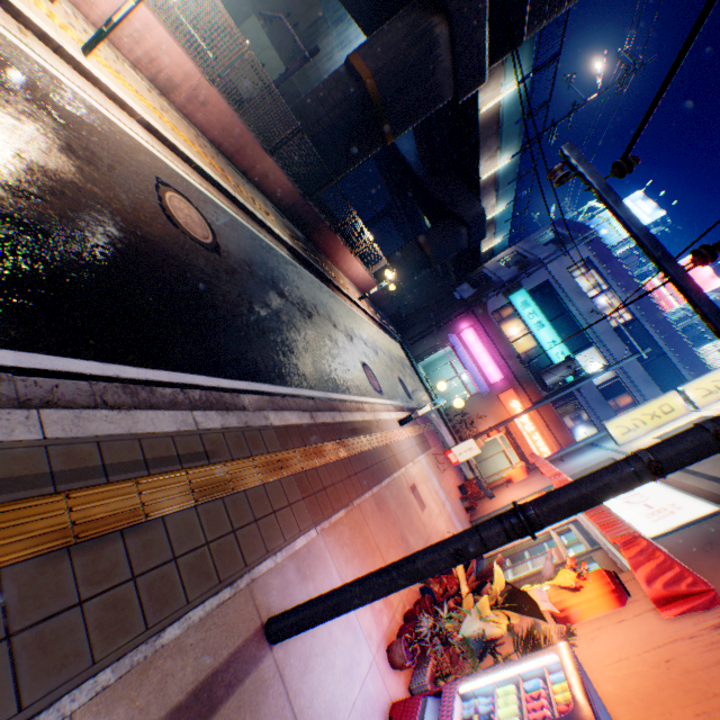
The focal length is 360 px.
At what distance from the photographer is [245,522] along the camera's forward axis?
11.7 feet

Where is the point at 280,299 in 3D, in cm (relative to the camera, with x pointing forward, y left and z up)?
(877, 193, 147)

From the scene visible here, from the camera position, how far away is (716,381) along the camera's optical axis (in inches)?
487

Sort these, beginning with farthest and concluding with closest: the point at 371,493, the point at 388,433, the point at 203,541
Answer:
1. the point at 388,433
2. the point at 371,493
3. the point at 203,541

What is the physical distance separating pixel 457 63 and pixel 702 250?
47.1 ft

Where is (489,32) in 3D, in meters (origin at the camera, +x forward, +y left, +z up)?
(12.48, -4.50, 11.37)

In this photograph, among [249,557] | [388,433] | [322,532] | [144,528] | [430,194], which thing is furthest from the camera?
[430,194]

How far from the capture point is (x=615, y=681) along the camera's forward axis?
13.1ft

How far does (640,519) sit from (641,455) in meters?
7.19

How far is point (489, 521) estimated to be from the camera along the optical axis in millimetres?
2707

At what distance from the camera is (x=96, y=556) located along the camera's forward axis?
2295 millimetres

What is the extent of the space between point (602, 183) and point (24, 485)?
4479 millimetres

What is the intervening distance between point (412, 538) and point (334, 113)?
13506 millimetres

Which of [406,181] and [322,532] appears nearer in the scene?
[322,532]

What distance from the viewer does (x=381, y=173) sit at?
178 feet

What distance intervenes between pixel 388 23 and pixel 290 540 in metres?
15.6

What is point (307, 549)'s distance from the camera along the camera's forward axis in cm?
421

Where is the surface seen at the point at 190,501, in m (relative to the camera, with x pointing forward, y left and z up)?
(3.13, 1.47, -1.23)

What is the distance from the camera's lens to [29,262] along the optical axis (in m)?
3.25

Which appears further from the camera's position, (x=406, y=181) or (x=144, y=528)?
(x=406, y=181)

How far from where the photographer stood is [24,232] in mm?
3369

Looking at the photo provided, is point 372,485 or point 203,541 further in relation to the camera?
point 372,485

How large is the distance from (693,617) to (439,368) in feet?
89.6
